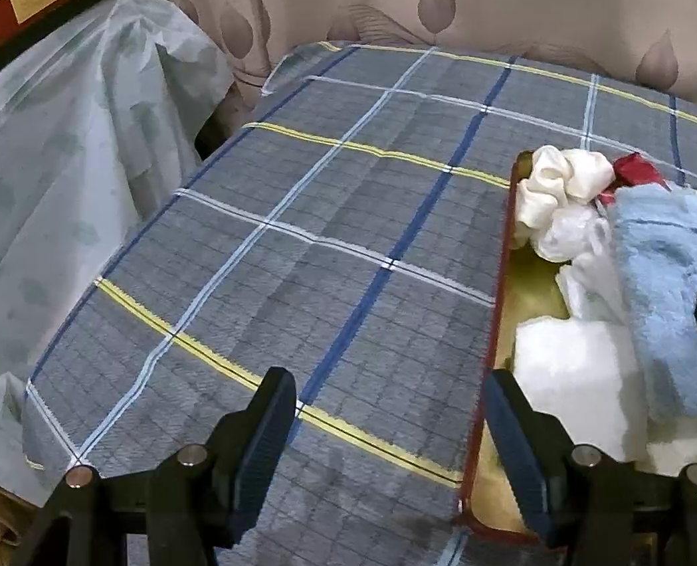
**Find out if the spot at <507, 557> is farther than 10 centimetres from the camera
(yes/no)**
yes

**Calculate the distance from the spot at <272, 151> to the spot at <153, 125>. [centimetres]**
46.3 centimetres

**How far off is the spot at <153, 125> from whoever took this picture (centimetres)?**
67.1 centimetres

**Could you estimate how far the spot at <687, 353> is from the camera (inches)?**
4.9 inches

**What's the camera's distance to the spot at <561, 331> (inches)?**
7.1 inches

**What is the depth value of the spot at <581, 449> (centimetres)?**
7.4 centimetres

